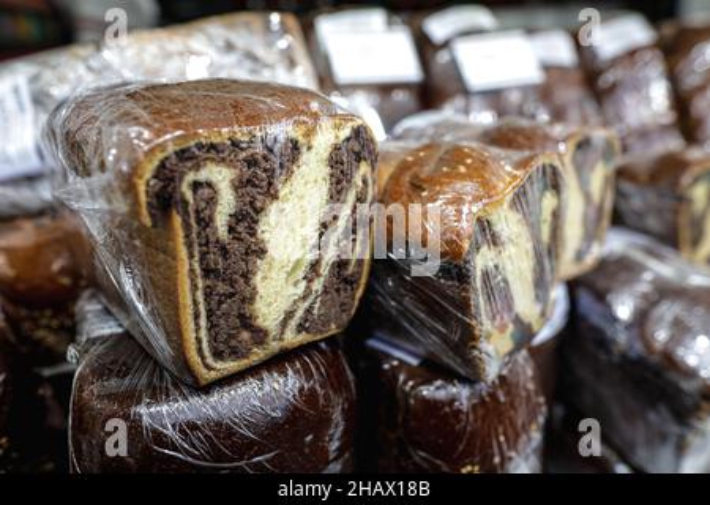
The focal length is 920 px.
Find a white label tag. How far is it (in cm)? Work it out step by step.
Pixel: (373, 57)
Endpoints: (327, 52), (418, 59)
Apparent size = sqrt((418 - 327)^2 + (59 - 52)^2) = 91 px
True size: about 6.5 cm
Depth = focal length * true size / apparent size = 920 * 6.5 / 91 = 65.7 cm
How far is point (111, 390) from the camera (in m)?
0.40
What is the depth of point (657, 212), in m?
0.62
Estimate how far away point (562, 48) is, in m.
0.73
